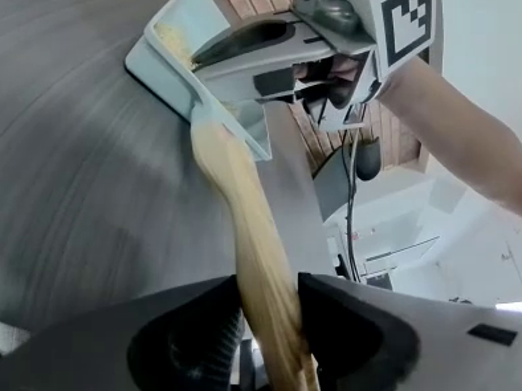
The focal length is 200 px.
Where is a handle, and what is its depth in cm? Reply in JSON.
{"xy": [265, 279], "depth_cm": 8.0}
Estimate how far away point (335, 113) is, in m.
0.19
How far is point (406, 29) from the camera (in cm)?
10.0
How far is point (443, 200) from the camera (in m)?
1.20
